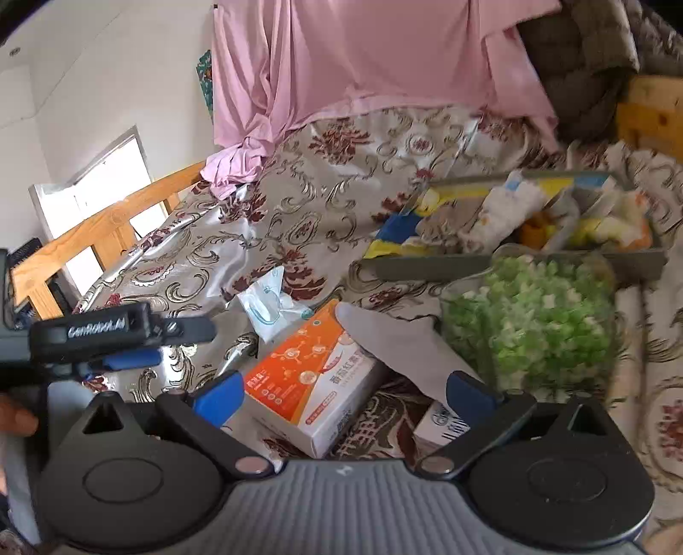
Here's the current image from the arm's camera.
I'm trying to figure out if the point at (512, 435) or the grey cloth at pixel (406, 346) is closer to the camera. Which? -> The point at (512, 435)
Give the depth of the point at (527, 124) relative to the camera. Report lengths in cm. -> 56.1 centimetres
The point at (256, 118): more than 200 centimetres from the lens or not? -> No
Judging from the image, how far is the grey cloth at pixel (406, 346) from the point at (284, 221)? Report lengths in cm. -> 42.9 centimetres
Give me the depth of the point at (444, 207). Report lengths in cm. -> 35.6 centimetres
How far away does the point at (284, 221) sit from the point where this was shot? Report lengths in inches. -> 23.3 inches
